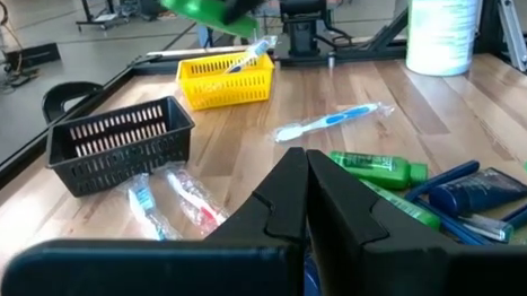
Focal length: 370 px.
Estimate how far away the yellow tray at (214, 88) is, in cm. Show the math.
Actual size ≈ 14.1 cm
Opposite edges: (181, 86), (271, 73)
Size in pixels = sqrt((271 - 181)^2 + (86 - 73)^2) = 91 px
Distance from the camera = focal length * actual size / size in pixels = 370 * 14.1 / 91 = 57.3 cm
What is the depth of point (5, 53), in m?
3.843
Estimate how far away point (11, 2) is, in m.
4.810
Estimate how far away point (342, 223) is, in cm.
6.7
